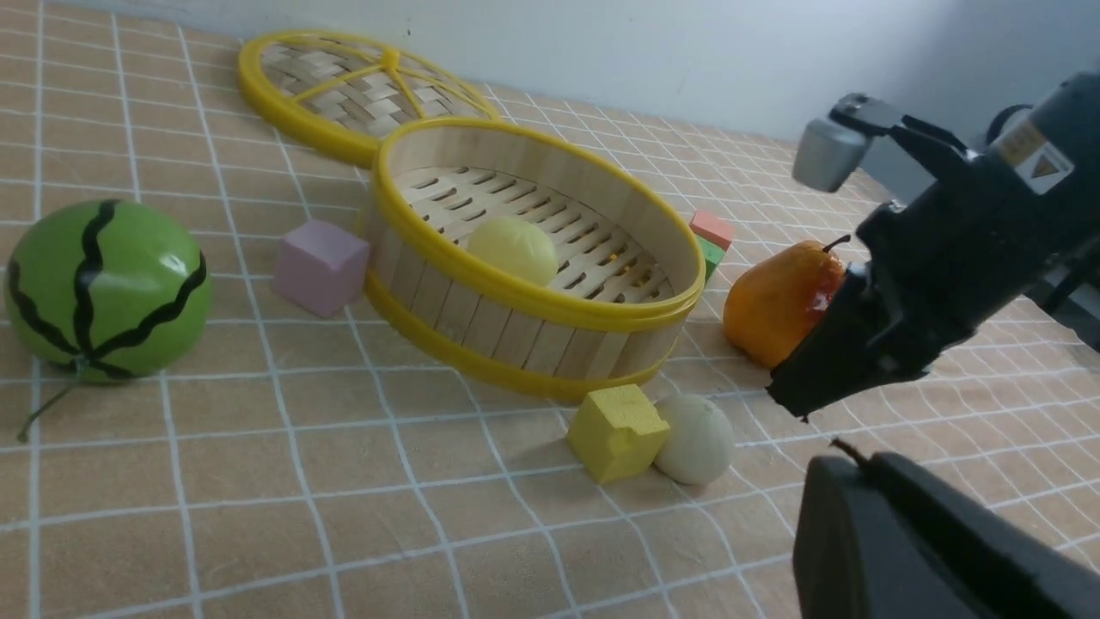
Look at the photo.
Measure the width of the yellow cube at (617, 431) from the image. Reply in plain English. The real width of the yellow cube at (617, 431) is roughly 4.9 cm.
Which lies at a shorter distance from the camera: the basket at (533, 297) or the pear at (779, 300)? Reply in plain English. Between the basket at (533, 297) and the pear at (779, 300), the one that comes first in depth is the basket.
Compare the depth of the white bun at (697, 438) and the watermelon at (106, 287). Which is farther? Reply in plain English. Comparing the watermelon at (106, 287) and the white bun at (697, 438), the more distant object is the white bun.
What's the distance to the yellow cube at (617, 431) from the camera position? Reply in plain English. The z-distance from the camera to the yellow cube at (617, 431) is 38.9 cm.
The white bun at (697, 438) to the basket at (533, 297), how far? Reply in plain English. Measured point to point, the white bun at (697, 438) and the basket at (533, 297) are 11.2 cm apart.
